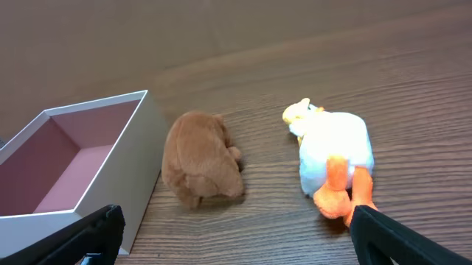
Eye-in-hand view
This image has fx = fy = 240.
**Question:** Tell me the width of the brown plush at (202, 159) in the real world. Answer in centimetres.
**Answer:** 9.8

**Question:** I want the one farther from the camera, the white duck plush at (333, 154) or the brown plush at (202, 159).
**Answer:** brown plush

